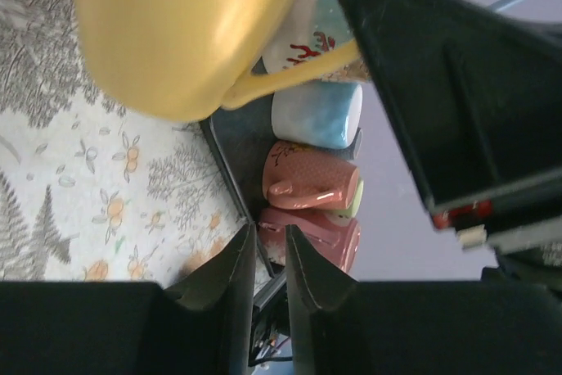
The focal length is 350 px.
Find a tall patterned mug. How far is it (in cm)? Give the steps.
Location: (309, 178)
Edges: (263, 170), (355, 189)
Apparent size = √((355 − 263)² + (189 − 170)²) = 94 px
Real size ≈ 11.1 cm
Distance = focal length × real size / apparent size = 350 × 11.1 / 94 = 41.3 cm
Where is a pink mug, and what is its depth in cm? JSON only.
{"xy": [331, 231], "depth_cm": 42.5}
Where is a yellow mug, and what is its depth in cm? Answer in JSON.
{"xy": [174, 35], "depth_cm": 11.0}
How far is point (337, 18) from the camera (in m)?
0.321
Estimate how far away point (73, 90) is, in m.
0.181
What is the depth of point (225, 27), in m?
0.110
